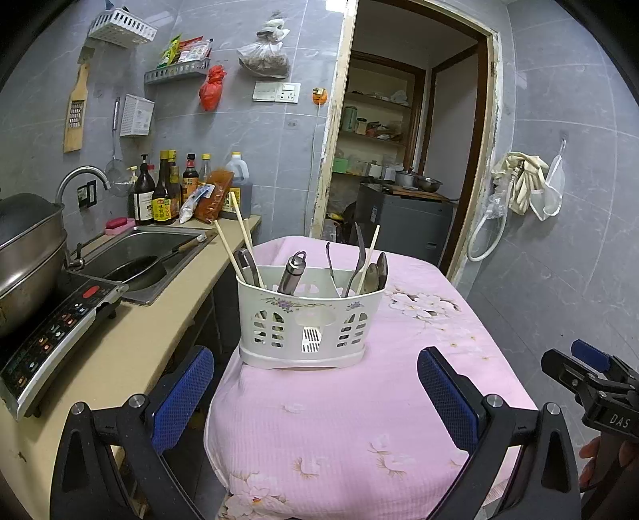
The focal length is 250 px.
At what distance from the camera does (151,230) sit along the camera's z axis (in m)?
0.698

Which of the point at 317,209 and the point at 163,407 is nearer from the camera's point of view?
the point at 163,407

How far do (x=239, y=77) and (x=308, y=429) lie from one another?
108.2 cm

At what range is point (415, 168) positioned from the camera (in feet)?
6.296

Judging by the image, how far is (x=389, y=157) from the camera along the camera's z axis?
206.3 cm

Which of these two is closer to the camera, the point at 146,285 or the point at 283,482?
the point at 283,482

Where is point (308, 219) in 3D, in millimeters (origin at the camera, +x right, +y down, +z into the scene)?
(-29, -240, 973)

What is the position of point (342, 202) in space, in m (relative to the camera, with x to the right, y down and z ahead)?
(0.243, -0.697, 2.173)

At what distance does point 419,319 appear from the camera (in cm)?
47.6

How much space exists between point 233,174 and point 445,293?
2.566ft

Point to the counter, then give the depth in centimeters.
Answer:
[120, 348], 27.4 centimeters

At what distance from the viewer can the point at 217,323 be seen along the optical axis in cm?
110.3

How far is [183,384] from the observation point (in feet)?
0.253

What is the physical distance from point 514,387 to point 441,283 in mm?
380

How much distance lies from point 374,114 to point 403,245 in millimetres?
1401

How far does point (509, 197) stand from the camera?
73.3 centimetres

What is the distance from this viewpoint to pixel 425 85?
153.8 centimetres

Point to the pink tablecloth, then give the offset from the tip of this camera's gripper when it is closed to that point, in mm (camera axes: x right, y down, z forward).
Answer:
(359,420), offset (53, 137, 129)

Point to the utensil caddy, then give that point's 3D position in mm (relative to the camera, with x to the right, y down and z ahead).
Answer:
(309, 320), at (-7, 49, 287)

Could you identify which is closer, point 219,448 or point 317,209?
point 219,448
